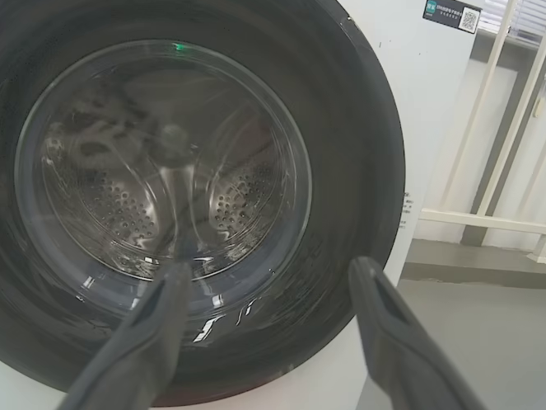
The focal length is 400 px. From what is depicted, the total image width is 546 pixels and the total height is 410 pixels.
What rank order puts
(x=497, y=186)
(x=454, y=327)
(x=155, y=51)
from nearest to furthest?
(x=155, y=51) → (x=454, y=327) → (x=497, y=186)

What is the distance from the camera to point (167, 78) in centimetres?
41.0

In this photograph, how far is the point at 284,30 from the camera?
0.36 meters

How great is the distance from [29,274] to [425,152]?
18.04 inches

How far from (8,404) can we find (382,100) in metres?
0.55

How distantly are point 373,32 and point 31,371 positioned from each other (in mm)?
508

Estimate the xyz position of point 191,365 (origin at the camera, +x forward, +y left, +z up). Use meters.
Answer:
(0.455, 0.094, -0.189)

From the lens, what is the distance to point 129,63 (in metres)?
0.40

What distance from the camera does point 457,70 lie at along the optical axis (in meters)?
0.46

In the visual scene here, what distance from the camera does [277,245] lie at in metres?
0.50

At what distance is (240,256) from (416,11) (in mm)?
335

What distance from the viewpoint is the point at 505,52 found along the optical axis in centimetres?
154.7

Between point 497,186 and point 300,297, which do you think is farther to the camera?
point 497,186

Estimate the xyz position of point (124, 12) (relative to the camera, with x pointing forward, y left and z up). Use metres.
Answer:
(0.347, 0.125, 0.162)

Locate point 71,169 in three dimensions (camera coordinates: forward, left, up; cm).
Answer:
(43.8, 21.9, 3.8)

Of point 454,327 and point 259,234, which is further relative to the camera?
point 454,327

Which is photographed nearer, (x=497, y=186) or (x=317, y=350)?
(x=317, y=350)

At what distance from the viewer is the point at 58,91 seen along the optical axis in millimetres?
390

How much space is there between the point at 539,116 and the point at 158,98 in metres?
1.70

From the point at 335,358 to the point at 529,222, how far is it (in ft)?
5.13

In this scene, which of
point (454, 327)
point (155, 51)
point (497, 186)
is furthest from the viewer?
point (497, 186)

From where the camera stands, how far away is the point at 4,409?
46.2 cm

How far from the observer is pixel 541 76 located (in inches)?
61.19
